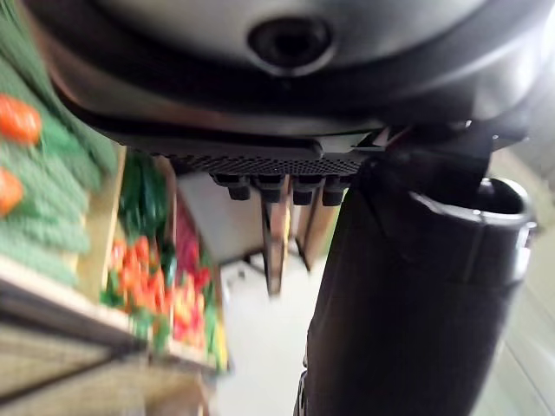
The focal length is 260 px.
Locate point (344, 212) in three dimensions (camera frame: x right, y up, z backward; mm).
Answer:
(13, 2, -61)

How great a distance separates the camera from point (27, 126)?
0.300 metres

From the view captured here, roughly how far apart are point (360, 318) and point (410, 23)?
5.4 cm

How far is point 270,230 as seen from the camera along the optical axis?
0.505 feet

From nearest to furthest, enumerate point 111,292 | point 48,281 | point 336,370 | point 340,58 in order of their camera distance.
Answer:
point 340,58 < point 336,370 < point 48,281 < point 111,292

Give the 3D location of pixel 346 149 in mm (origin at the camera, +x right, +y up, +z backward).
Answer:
(14, 18, -63)

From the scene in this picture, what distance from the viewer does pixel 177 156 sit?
70 millimetres

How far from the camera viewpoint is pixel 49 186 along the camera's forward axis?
1.195ft

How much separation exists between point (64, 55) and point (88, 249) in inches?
20.96

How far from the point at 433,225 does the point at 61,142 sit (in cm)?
53.8

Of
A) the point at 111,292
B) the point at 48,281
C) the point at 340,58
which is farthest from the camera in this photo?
the point at 111,292

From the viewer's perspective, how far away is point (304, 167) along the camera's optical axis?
0.077m

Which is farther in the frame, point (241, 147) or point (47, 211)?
point (47, 211)

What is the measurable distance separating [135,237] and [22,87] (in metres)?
0.394

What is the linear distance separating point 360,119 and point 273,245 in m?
0.139

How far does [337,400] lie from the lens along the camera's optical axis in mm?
65

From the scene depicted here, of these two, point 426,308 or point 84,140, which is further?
point 84,140

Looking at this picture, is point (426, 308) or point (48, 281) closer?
point (426, 308)

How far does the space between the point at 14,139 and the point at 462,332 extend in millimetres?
448

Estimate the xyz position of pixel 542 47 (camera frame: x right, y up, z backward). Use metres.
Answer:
(0.040, 0.028, -0.040)

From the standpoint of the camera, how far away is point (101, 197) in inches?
20.96

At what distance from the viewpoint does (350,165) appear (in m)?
0.077

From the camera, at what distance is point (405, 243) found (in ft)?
0.155
